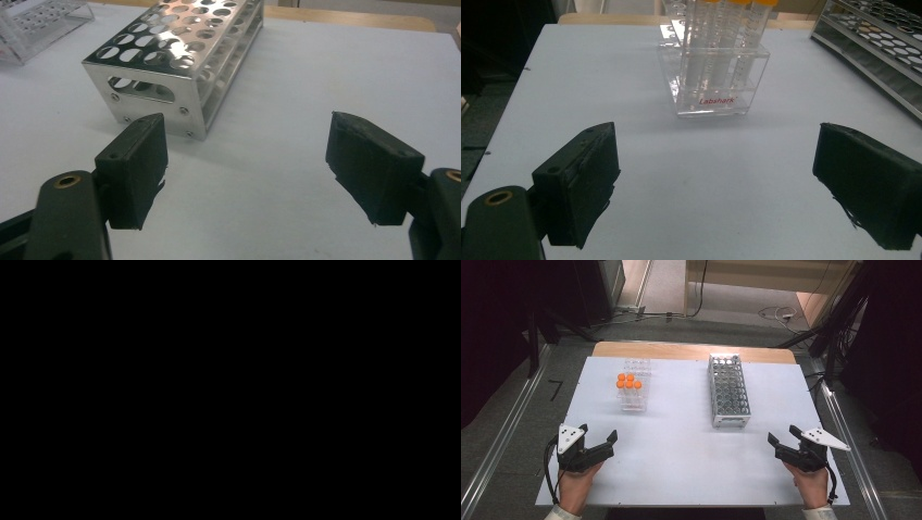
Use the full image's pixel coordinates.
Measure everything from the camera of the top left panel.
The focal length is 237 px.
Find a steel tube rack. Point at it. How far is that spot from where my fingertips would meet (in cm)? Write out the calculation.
Where the fingertips would meet: at (248, 143), depth: about 11.2 cm
Steel tube rack: at (179, 65), depth: about 18.4 cm
Ahead = object depth - fingertip depth = 18.4 - 11.2 = 7.2 cm
Right of the fingertips: about -4.9 cm
Down from the fingertips: about -5.7 cm
Total distance = sqrt(ahead^2 + right^2 + down^2) = sqrt(7.2^2 + (-4.9)^2 + (-5.7)^2) = 10.4 cm
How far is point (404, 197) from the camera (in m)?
0.072
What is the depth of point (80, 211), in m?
0.055
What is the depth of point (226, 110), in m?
0.252
